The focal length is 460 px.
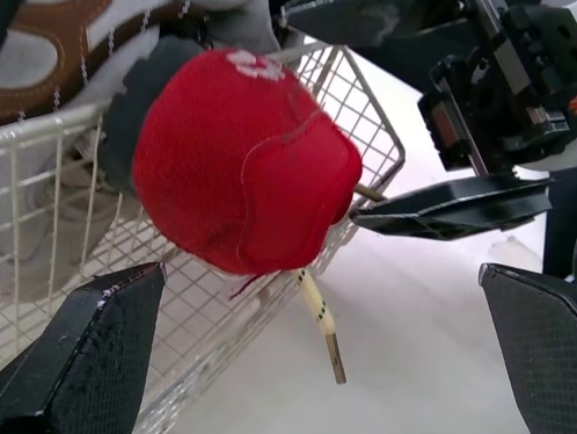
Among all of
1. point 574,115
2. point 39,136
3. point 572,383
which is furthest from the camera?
point 574,115

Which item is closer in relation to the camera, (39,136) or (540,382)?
(540,382)

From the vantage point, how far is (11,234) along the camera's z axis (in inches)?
5.93

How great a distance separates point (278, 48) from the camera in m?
0.19

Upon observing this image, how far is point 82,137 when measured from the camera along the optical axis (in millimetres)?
141

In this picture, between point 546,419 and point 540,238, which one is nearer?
point 546,419

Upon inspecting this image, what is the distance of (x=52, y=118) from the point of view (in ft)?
0.40

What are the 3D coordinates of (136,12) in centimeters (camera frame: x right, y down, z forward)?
(-4.7, -6.2, 14.1)

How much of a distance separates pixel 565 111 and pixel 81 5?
166mm

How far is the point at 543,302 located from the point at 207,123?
86 mm

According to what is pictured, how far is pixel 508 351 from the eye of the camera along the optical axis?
90mm

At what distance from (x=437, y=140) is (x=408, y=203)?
0.07m

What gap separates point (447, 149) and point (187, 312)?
16.2 centimetres

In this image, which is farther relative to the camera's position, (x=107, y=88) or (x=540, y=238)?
(x=540, y=238)

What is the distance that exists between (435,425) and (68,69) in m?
0.26

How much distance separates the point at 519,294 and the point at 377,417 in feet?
0.64

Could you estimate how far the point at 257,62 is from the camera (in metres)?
0.13

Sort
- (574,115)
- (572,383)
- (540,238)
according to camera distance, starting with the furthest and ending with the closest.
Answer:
(540,238), (574,115), (572,383)

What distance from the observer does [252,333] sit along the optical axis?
0.26 meters

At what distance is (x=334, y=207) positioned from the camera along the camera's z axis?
0.12 metres

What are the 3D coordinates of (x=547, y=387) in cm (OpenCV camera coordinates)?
(4.4, 2.9, 7.6)

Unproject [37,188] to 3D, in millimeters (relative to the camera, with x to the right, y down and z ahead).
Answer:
(-79, -9, 143)

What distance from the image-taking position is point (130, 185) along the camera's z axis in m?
0.14
